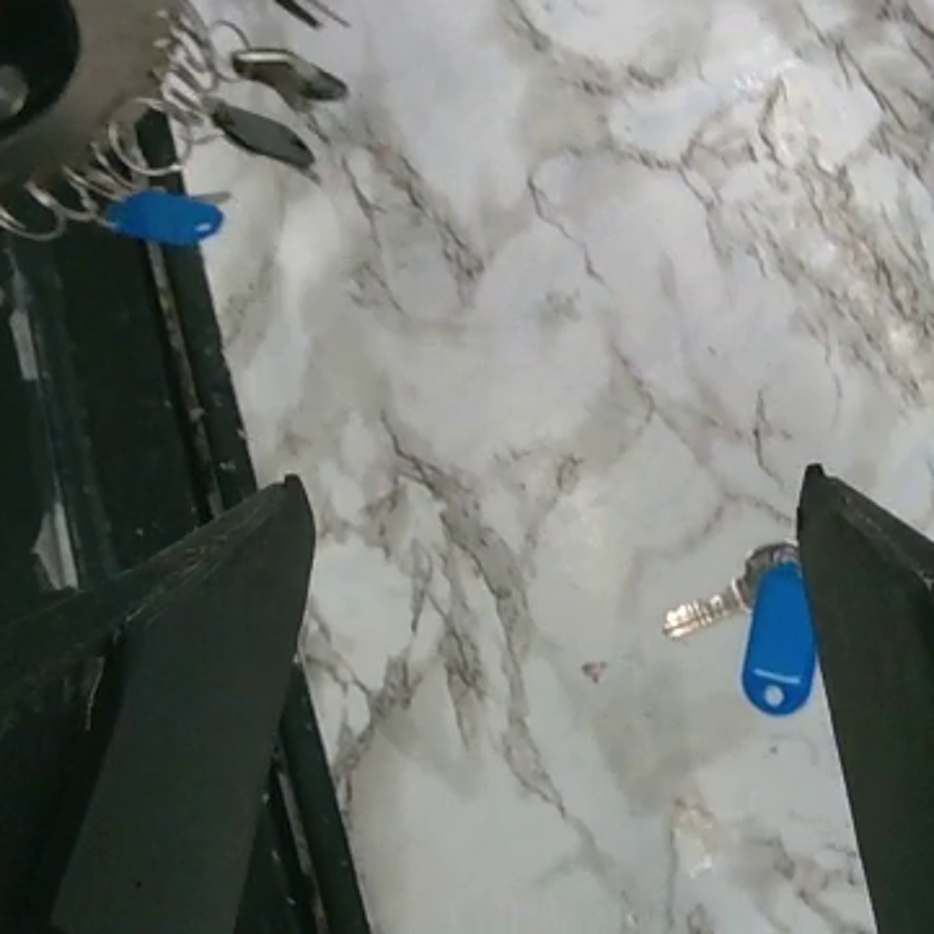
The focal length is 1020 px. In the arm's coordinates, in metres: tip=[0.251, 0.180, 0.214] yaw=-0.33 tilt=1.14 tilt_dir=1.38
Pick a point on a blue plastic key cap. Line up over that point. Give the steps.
Blue plastic key cap: at (780, 661)
Where the gripper would land: (756, 570)
Gap right in the image ~ 0.007 m
Gap up in the image ~ -0.029 m
Image right, in the arm's axes = (cos(yaw), sin(yaw)) = (cos(-0.33), sin(-0.33)) = (0.946, -0.324)
Image up, in the arm's axes = (-sin(yaw), cos(yaw)) = (0.324, 0.946)
Move = gap right * image right + gap up * image up = 0.007 * (0.946, -0.324) + (-0.029) * (0.324, 0.946) = (-0.003, -0.030) m
New position = tip + move = (0.251, 0.180) + (-0.003, -0.030) = (0.248, 0.150) m
Distance to move = sqrt((-0.003)**2 + (-0.030)**2) = 0.030 m
Lined up before moving (within 0.02 m)? 0.030 >= 0.02, so no
